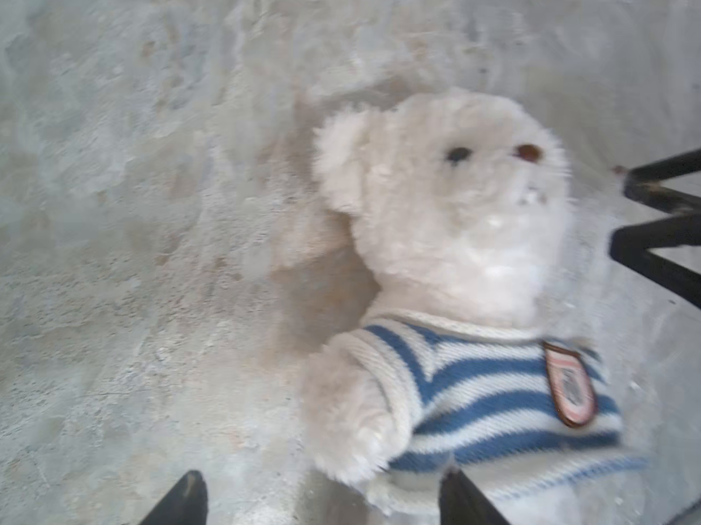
Question: Check the distance from my fingertips to the shield-shaped badge.
A: 6.0 inches
B: 36.2 inches
C: 19.8 inches
D: 10.9 inches
Answer: A

Question: Determine the axial distance between the fingertips and the striped shirt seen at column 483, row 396.
A: 4.6 inches
B: 2.5 inches
Answer: B

Question: You're trying to reach the striped shirt. Move left or right?
A: left
B: right
Answer: B

